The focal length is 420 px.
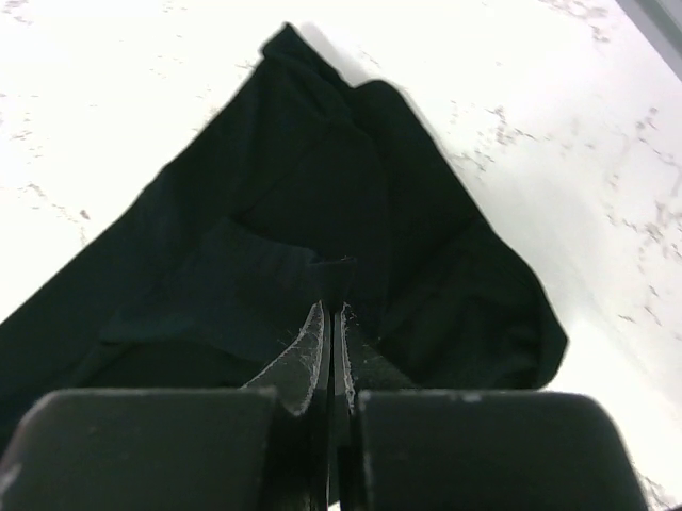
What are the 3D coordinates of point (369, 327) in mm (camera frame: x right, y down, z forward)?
(20, 47, 275)

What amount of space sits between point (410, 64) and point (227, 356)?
0.823 ft

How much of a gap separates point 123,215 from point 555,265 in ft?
1.08

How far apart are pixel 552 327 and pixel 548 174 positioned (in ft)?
0.31

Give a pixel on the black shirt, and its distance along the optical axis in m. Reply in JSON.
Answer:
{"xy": [320, 181], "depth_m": 0.296}

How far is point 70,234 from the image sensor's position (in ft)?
1.19

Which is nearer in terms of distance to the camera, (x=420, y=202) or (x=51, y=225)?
(x=420, y=202)

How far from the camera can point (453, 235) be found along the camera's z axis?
0.881 ft

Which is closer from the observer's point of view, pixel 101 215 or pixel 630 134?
pixel 630 134

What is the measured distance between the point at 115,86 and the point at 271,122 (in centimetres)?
15.5

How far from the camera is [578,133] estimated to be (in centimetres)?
25.1

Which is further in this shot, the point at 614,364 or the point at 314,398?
the point at 614,364

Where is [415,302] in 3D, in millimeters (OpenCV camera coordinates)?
(50, 30, 273)

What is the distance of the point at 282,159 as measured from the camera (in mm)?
302

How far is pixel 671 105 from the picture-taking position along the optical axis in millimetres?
238

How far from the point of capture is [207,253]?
1.051ft

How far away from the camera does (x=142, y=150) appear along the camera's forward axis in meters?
0.34

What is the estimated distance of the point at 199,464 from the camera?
31 millimetres
